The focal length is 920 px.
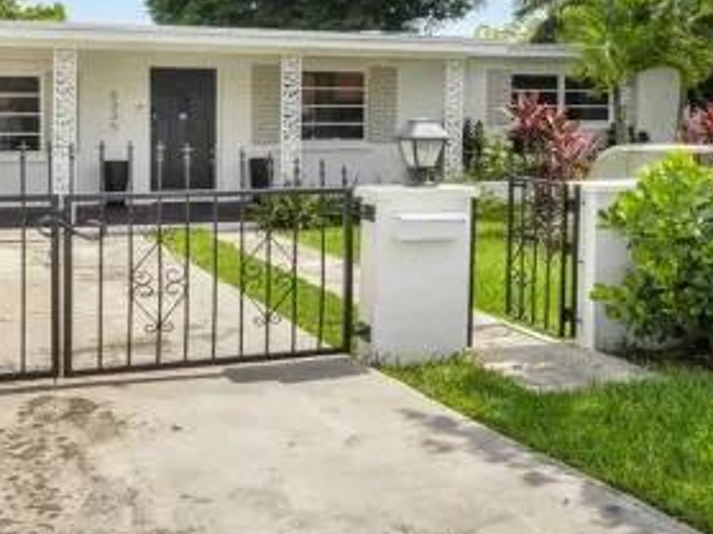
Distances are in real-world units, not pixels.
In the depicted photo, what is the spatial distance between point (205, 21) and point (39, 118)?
54.1 feet

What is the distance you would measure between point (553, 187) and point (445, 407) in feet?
9.39

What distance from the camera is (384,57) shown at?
14.9 m

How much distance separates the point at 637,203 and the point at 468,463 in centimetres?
228

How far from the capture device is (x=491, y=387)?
519cm

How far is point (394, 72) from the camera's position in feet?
50.7

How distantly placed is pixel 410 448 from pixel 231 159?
1103 centimetres

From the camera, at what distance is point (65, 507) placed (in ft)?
11.4

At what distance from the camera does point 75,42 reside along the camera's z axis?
12.2 m

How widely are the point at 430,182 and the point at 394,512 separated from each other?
264cm

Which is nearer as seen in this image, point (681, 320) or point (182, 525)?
point (182, 525)

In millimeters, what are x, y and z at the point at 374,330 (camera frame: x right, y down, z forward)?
(69, 344, 5564)

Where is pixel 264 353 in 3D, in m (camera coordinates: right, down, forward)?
(-0.58, 0.48, 5.53)

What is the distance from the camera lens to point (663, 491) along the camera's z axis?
12.6 ft

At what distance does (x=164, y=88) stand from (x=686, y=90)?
9350mm

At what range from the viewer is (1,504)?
3.47 m

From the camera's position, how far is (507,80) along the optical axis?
16643 mm

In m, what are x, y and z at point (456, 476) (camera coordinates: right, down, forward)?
(0.37, 0.82, 3.96)

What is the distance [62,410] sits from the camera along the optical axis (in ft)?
14.9
